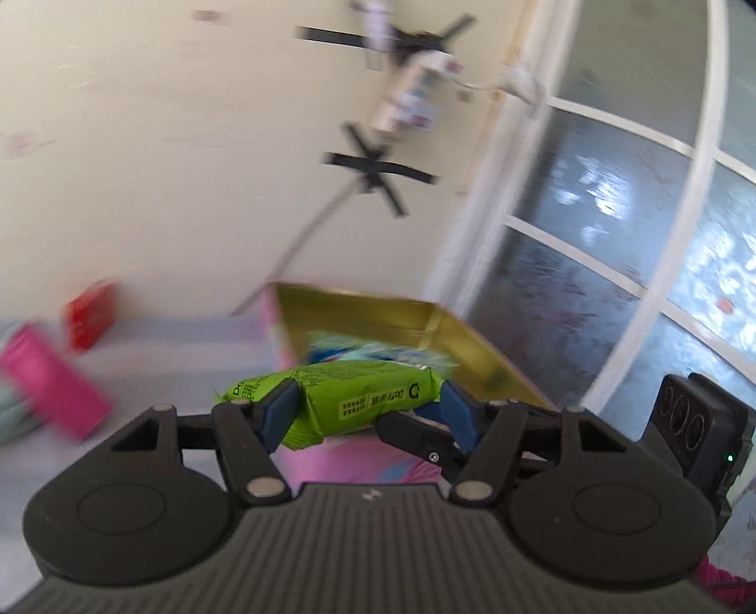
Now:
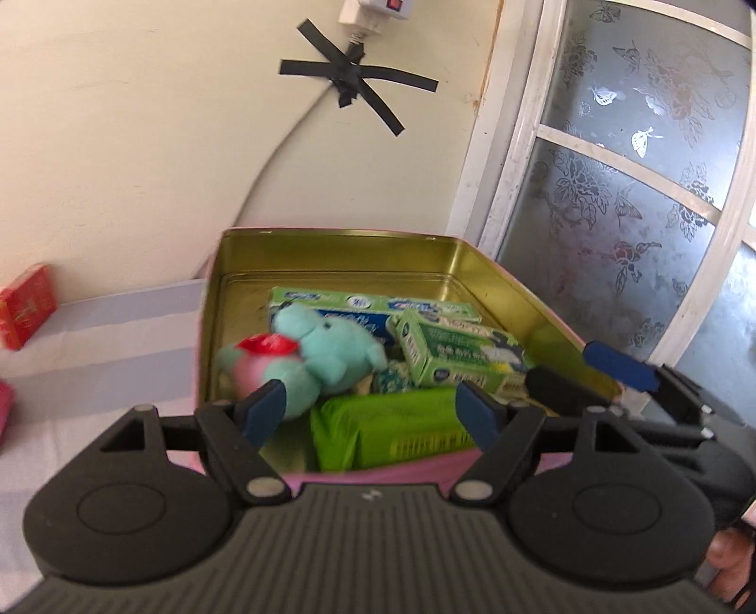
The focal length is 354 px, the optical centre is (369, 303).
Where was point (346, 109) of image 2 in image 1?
[369, 195]
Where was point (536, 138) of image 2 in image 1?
[506, 226]
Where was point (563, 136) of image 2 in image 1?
[527, 226]
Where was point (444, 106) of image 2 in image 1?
[437, 196]
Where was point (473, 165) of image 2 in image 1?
[453, 244]
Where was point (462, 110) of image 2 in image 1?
[449, 199]
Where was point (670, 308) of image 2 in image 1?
[602, 363]
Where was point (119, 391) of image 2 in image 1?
[196, 396]
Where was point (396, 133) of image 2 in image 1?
[402, 216]
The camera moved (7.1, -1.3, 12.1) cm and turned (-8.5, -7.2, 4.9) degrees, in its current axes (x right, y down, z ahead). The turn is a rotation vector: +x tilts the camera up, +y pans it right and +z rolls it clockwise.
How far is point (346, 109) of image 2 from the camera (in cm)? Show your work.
Same point in image 1: (369, 195)
Lens distortion: too large to triangulate
Depth ≈ 37.8 cm
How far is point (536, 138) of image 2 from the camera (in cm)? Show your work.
Same point in image 1: (506, 226)
Lens distortion: too large to triangulate
Depth ≈ 46.8 cm
